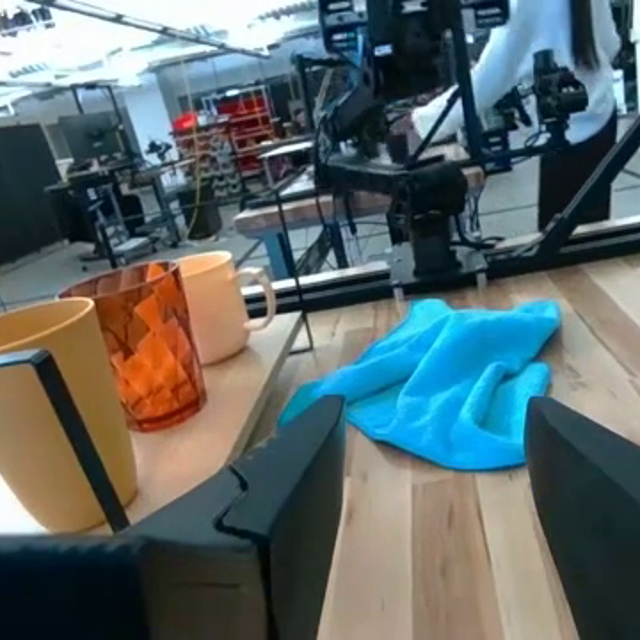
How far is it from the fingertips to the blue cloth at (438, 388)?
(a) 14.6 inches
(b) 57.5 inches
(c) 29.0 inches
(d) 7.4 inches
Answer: a
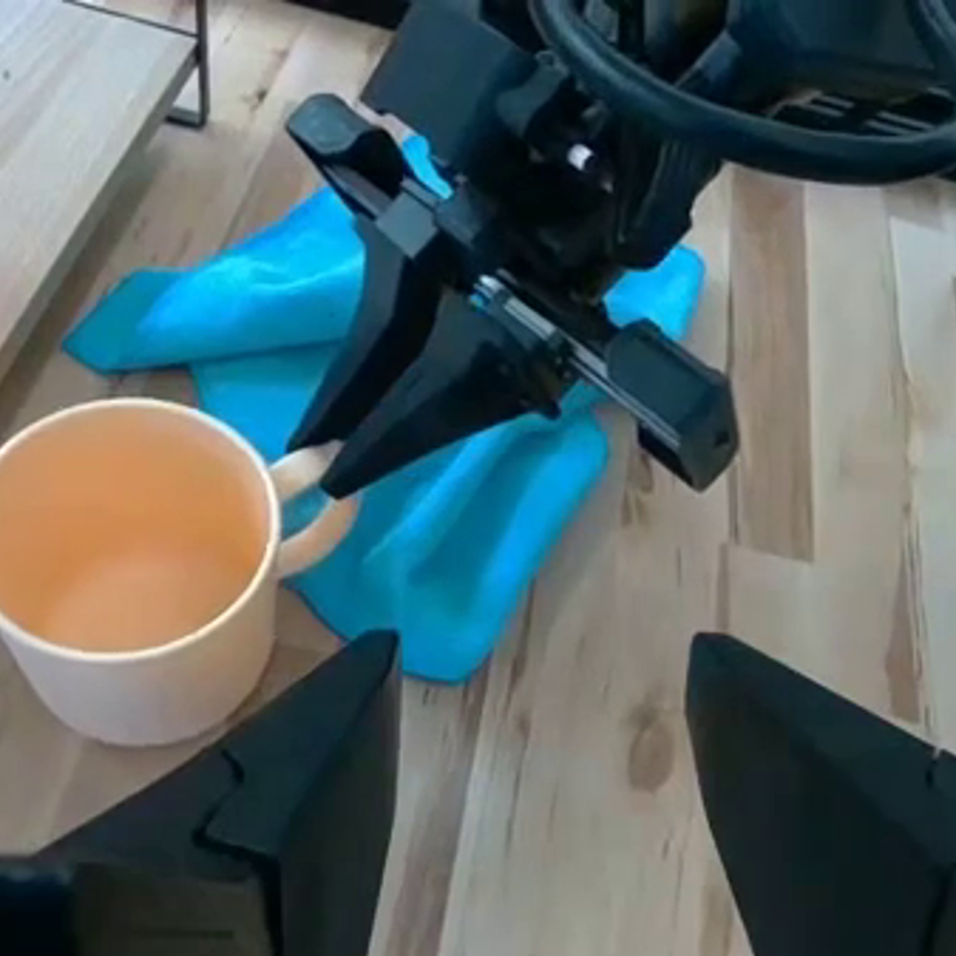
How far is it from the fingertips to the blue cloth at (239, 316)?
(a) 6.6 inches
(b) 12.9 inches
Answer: b
